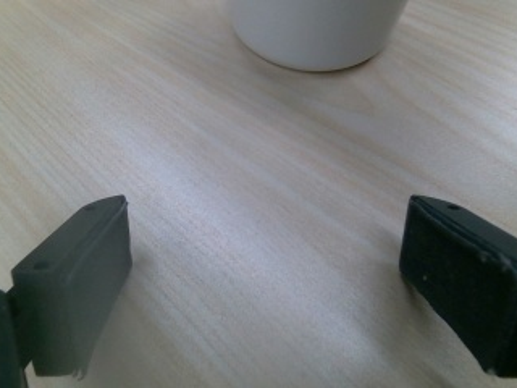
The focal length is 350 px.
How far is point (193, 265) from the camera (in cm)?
10.4
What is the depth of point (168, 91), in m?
0.138
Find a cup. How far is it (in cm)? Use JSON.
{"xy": [314, 36], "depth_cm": 12.3}
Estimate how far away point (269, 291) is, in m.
0.100
